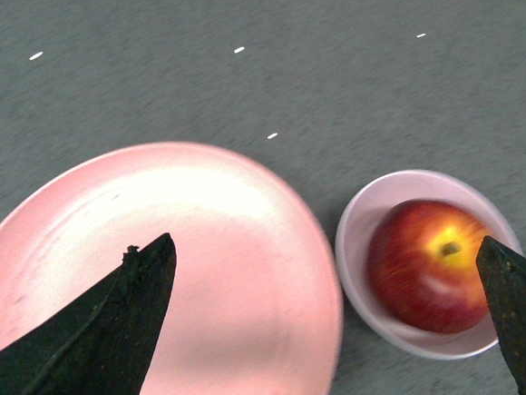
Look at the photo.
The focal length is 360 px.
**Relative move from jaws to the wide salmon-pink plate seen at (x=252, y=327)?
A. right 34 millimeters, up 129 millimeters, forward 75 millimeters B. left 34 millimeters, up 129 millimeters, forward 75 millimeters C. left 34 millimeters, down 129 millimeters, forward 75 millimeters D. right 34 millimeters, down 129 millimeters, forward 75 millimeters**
C

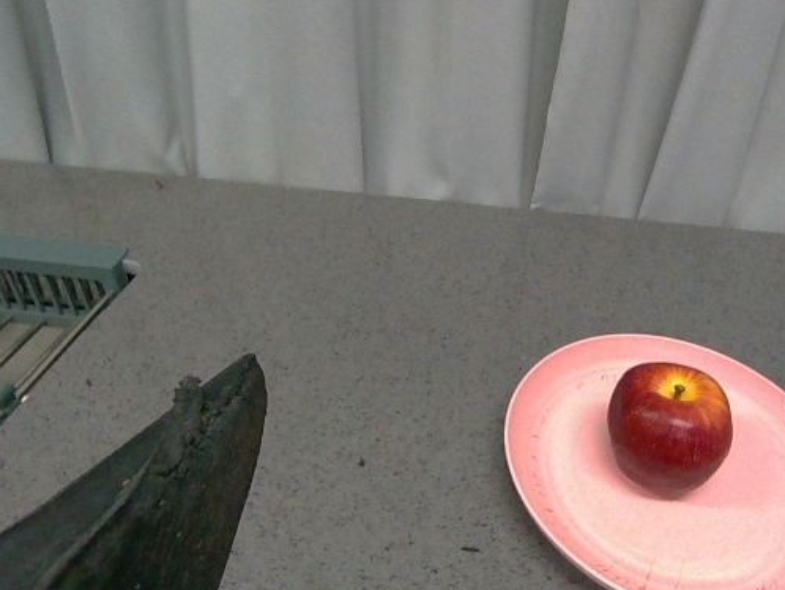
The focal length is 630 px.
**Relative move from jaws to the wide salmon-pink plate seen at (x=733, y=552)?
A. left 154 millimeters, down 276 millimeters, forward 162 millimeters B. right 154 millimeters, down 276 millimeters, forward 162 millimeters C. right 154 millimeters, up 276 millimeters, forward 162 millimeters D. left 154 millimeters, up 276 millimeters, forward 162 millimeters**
B

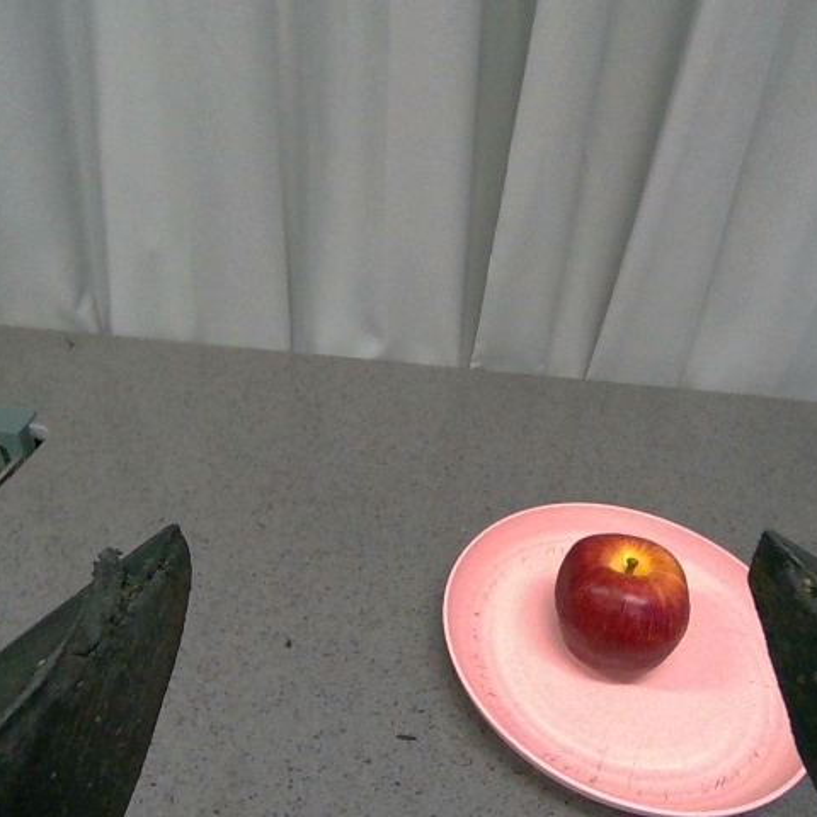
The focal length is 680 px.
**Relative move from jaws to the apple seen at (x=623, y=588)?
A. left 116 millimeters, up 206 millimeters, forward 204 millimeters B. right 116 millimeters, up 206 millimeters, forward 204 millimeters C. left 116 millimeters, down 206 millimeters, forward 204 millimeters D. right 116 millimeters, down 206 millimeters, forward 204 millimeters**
D

